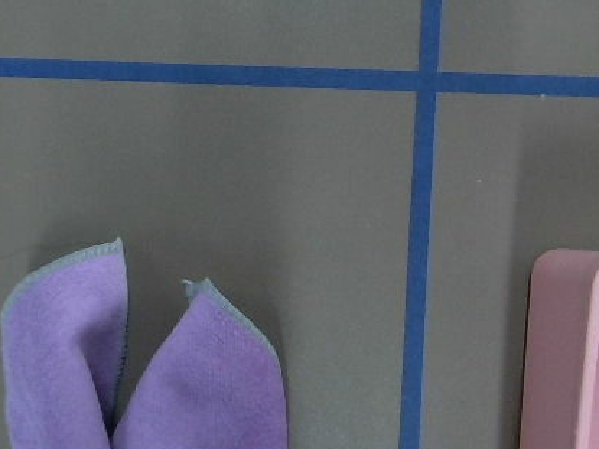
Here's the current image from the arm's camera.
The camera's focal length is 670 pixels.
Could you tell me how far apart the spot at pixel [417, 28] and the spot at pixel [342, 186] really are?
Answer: Approximately 8.7 centimetres
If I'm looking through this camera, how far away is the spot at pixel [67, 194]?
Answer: Approximately 34.2 centimetres
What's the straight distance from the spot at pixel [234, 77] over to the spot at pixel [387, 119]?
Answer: Approximately 8.0 centimetres
